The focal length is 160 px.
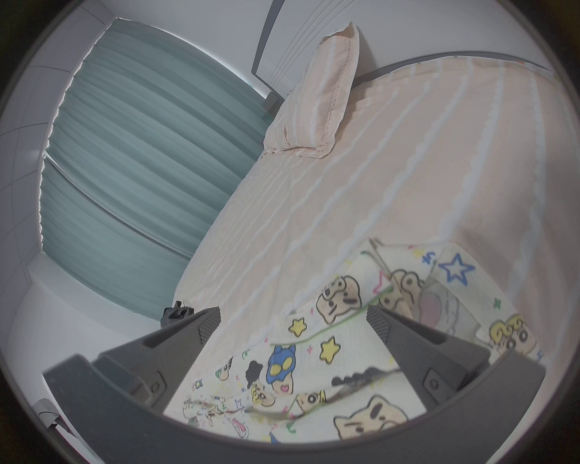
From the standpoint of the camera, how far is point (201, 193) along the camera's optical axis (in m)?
1.328

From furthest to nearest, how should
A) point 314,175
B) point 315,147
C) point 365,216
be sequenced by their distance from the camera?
1. point 315,147
2. point 314,175
3. point 365,216

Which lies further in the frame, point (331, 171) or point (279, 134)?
point (279, 134)

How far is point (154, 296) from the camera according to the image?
1.580 meters

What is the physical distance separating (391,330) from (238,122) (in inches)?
63.02

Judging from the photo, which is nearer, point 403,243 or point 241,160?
point 403,243

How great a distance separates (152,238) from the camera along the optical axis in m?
1.311

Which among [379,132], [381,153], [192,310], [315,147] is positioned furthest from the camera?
[192,310]

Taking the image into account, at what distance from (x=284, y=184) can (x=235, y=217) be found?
13.43 inches

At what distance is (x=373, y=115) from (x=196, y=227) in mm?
1657

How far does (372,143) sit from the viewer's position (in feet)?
0.772

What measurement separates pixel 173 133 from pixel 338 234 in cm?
157.2

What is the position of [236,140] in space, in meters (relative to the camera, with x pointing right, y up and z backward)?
(-0.481, 0.818, -1.245)

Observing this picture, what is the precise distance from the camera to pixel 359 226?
0.181m

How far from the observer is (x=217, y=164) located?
1271 millimetres

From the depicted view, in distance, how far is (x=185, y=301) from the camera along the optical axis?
0.719 metres

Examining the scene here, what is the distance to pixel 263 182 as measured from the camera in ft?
1.987

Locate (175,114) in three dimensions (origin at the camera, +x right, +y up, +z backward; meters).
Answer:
(-0.957, 0.988, -0.931)

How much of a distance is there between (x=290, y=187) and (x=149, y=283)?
7.248 feet

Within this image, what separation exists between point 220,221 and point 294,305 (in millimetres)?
889

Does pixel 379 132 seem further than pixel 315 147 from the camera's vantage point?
No

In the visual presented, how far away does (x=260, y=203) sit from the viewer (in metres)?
0.491

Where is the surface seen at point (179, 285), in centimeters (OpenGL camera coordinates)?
(-103.5, -49.7, -124.4)
